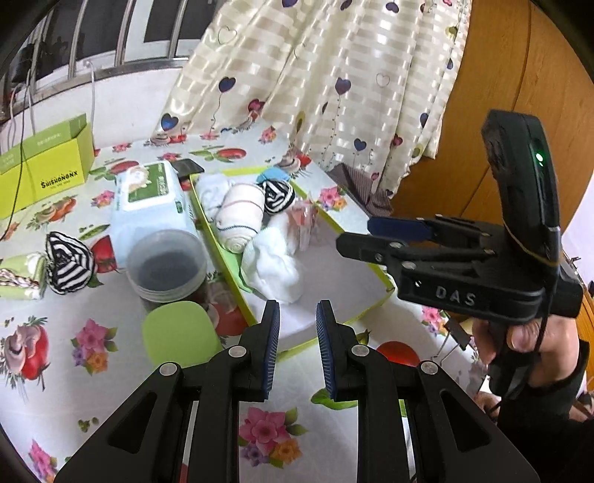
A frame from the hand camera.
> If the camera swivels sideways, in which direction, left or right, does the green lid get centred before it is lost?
Left.
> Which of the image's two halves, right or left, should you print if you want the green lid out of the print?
Right.
